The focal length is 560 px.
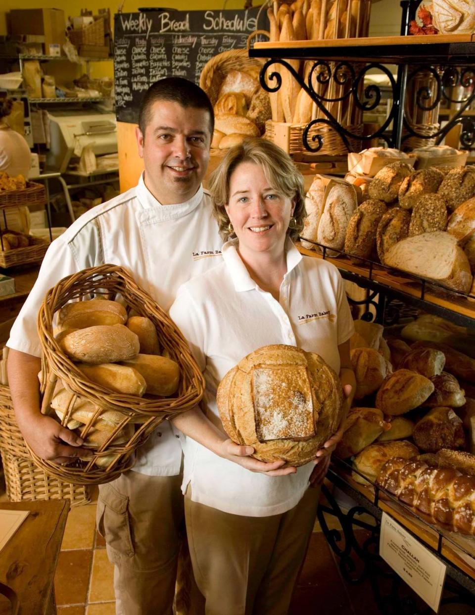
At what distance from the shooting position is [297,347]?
128cm

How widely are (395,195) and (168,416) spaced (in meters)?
0.99

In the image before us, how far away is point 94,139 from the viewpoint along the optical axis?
21.1 ft

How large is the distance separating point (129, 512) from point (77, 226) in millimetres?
851

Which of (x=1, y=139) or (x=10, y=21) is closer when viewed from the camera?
(x=1, y=139)

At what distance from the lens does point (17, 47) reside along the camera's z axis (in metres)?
5.83

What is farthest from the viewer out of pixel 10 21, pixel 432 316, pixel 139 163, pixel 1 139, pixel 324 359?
pixel 10 21

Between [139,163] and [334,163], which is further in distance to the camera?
[139,163]

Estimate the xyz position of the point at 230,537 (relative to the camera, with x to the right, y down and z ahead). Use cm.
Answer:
(-2, 59, 145)

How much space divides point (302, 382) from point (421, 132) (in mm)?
1661

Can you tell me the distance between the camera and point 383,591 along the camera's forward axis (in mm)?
2172

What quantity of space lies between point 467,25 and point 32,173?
5198 mm

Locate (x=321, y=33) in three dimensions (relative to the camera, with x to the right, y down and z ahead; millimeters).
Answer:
(344, -1121, 2305)

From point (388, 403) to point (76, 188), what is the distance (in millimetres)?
5964

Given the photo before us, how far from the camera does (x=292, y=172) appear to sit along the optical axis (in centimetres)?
144

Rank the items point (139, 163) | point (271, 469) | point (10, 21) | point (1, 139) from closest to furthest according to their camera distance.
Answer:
1. point (271, 469)
2. point (1, 139)
3. point (139, 163)
4. point (10, 21)

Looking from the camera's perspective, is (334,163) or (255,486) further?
(334,163)

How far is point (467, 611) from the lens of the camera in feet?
6.84

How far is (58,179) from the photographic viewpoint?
6.75 meters

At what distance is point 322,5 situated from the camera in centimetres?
229

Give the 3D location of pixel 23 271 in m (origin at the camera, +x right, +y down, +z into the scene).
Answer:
(-1.12, -0.19, 2.94)

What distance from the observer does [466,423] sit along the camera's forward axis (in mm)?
1696

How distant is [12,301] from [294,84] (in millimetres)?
1656
